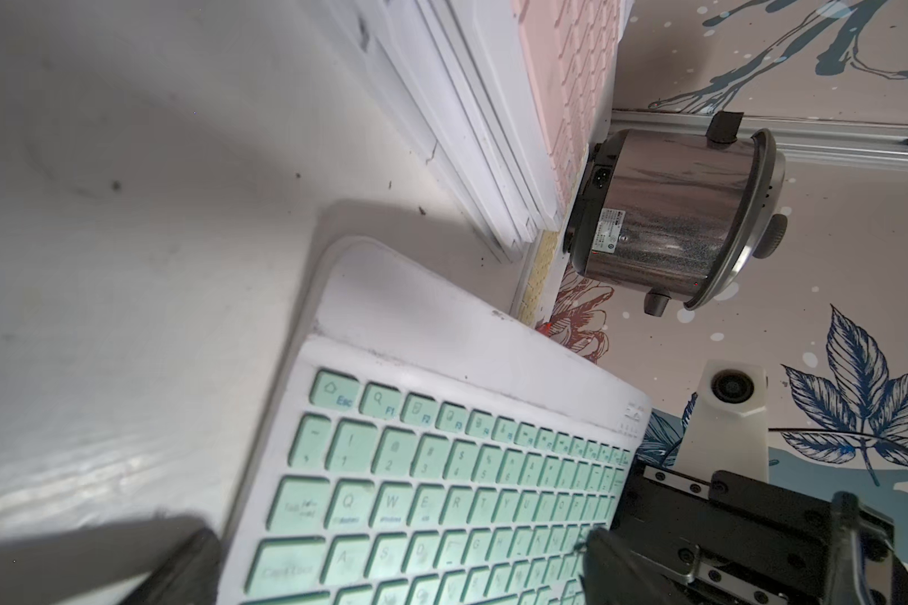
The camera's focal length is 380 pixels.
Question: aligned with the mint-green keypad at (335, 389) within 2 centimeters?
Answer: No.

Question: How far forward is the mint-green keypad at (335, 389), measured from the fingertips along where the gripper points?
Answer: 23 millimeters.

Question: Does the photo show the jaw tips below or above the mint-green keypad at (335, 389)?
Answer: Below.

